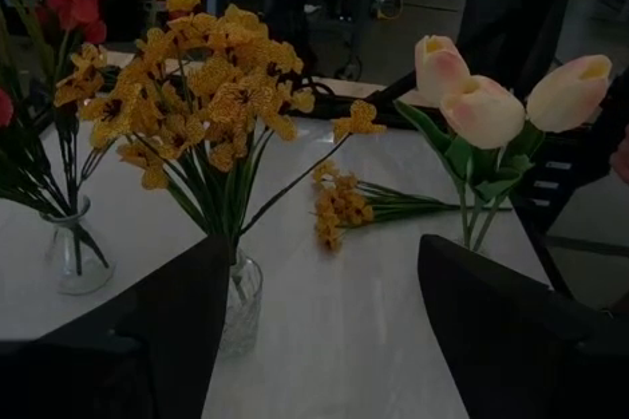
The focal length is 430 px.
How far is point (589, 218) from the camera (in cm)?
203.8
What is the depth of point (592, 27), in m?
3.854
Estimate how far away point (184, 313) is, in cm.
7.2
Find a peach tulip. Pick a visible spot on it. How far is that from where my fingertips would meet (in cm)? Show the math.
Where the fingertips would meet: pixel (329, 257), depth ≈ 11.0 cm
Peach tulip: pixel (570, 91), depth ≈ 21.9 cm
Forward = object depth - fingertip depth = 21.9 - 11.0 = 10.9 cm
Right of the fingertips ≈ 13.3 cm
Down from the fingertips ≈ -6.5 cm
Total distance = √(forward² + right² + down²) = √(10.9² + 13.3² + (-6.5)²) = 18.4 cm
